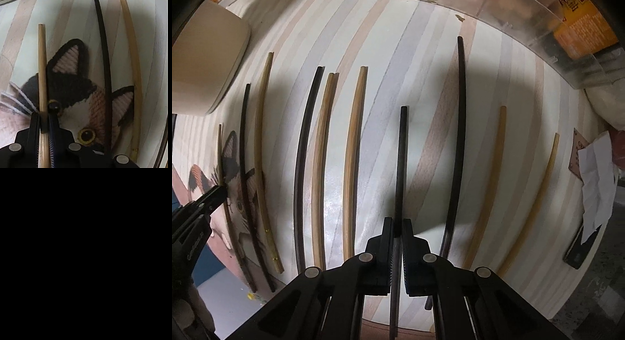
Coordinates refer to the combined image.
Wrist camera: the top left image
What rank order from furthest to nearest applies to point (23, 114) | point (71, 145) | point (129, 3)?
point (129, 3) > point (23, 114) > point (71, 145)

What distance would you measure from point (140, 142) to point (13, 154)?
0.12m

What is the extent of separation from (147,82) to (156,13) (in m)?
0.08

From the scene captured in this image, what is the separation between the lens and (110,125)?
136 mm

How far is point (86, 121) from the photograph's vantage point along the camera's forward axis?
132mm

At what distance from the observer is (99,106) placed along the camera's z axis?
0.13m

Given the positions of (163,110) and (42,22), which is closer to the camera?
(42,22)

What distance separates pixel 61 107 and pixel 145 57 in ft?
0.31

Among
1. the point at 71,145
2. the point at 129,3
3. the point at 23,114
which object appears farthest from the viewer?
the point at 129,3

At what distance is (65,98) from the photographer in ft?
0.42

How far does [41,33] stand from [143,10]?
4.52 inches

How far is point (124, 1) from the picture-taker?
0.470ft

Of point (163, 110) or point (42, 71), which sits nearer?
point (42, 71)

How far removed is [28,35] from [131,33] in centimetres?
9.8

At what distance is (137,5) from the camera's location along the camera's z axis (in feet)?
0.48

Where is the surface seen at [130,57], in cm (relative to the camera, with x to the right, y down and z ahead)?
(4.5, -2.4, 14.2)

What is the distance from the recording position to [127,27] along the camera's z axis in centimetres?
14.2

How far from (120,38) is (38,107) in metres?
0.10

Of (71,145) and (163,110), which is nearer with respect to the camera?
(71,145)

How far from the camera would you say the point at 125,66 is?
14.0 cm

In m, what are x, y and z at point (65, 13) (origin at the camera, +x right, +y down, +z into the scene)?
(-0.015, -0.065, 0.131)

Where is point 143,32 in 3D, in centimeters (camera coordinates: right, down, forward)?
(6.5, -5.1, 14.6)

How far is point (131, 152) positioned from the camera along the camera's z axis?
0.459ft
